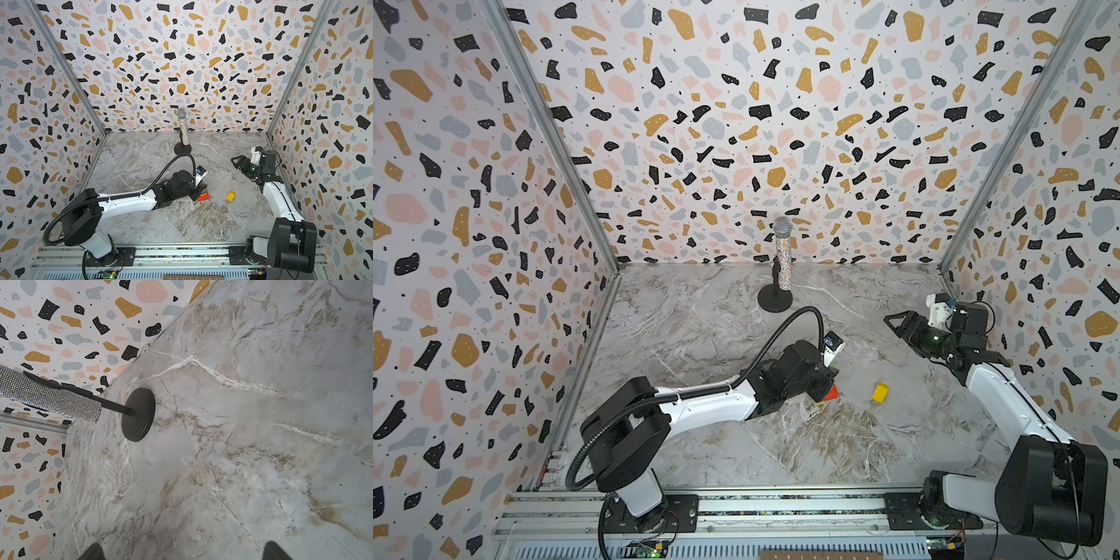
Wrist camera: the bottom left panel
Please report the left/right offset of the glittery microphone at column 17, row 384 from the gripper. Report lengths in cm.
It comes to 22.7 cm to the left.
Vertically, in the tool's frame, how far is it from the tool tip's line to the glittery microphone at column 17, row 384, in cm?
I'd say 1.4 cm up.
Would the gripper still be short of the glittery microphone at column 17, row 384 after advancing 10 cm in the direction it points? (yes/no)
Yes.
